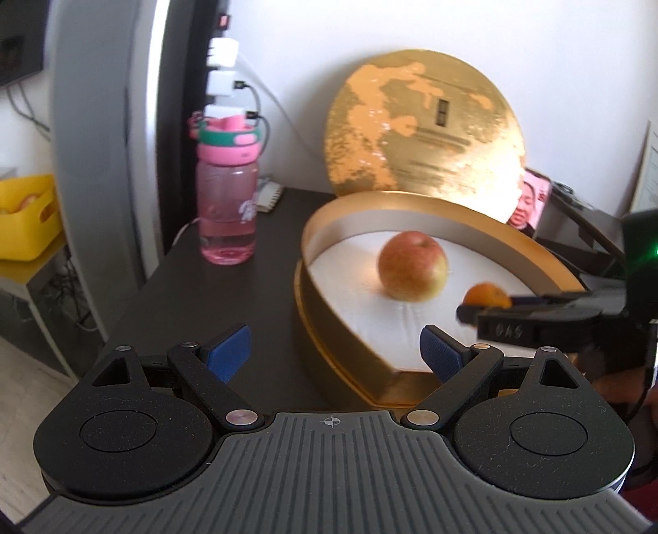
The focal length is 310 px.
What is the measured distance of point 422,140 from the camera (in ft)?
1.471

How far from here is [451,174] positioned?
1.515 feet

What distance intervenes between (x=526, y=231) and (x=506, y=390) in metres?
0.619

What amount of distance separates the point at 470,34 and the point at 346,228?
17.50 inches

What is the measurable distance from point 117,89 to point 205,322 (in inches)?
13.15

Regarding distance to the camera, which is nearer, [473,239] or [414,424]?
[414,424]

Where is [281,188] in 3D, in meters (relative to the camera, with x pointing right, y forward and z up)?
(-0.099, 0.554, 0.131)

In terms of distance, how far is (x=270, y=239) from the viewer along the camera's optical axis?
0.426 m

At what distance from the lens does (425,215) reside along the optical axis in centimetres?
45.5

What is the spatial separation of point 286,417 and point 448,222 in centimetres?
44.8

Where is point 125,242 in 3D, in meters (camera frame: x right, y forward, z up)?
(-0.339, 0.411, 0.026)

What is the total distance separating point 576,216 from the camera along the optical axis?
466mm

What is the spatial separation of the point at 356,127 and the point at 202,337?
0.362 metres

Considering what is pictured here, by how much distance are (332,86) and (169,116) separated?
28.4 cm

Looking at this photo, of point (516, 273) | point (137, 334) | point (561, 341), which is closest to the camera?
point (561, 341)

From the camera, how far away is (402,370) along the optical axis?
0.561 ft

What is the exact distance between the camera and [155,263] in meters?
0.455

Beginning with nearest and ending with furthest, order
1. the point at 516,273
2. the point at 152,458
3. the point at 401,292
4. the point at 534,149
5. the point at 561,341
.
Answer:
the point at 152,458, the point at 561,341, the point at 401,292, the point at 516,273, the point at 534,149

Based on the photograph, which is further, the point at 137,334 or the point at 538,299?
the point at 137,334

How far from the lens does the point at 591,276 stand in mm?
518

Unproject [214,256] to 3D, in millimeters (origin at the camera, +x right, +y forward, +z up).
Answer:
(-147, 352, 3)

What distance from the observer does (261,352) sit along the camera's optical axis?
0.875ft
